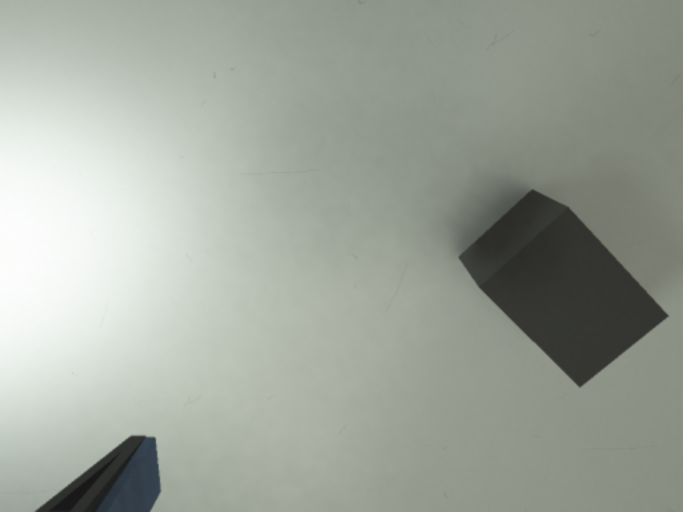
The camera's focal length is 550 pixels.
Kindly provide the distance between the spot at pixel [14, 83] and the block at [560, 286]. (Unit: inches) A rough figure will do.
7 in

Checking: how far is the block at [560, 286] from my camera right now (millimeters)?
155 mm

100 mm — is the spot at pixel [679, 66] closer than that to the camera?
nope

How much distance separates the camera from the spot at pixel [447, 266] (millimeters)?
185 mm

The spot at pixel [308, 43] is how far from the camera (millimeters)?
166 mm

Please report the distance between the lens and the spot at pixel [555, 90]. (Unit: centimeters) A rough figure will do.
17 cm

